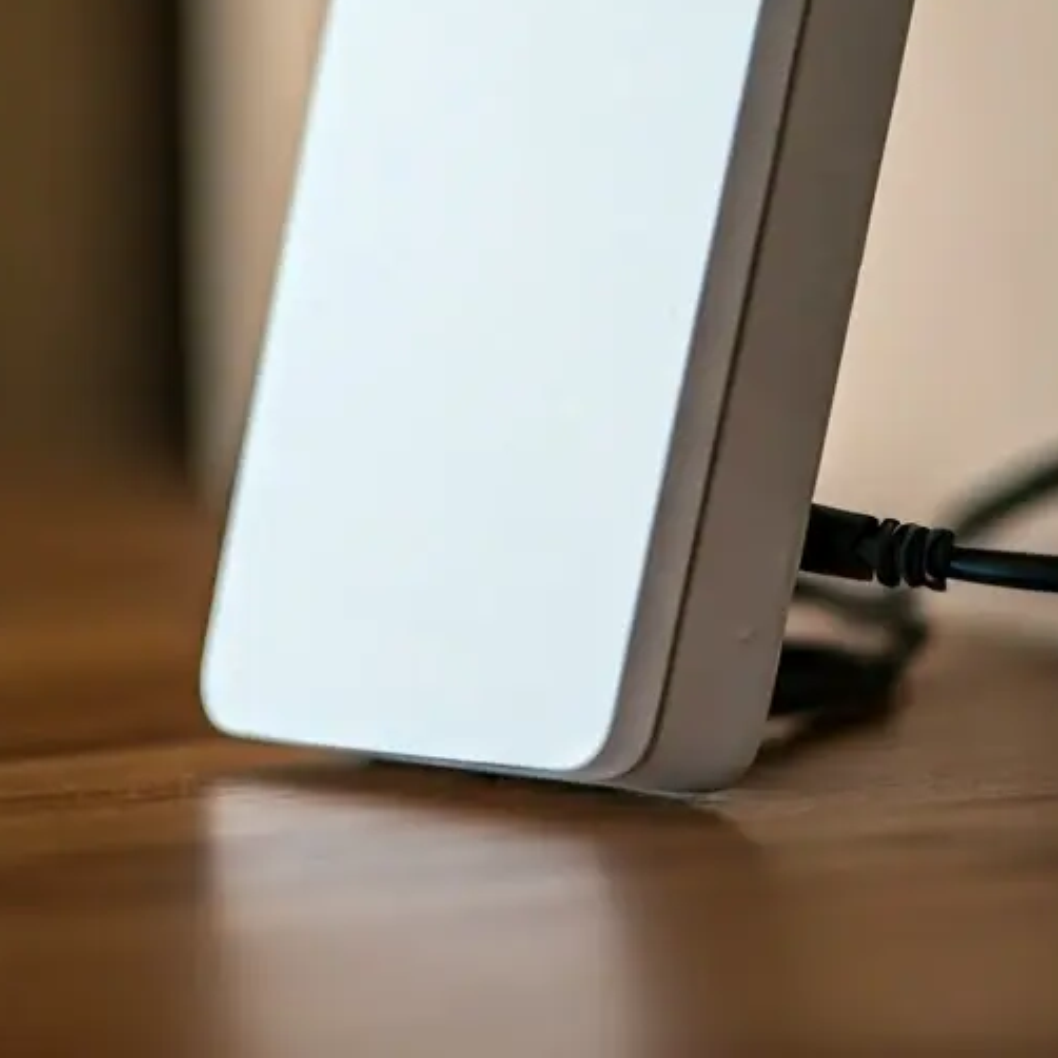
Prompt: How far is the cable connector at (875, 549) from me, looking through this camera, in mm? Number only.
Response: 413

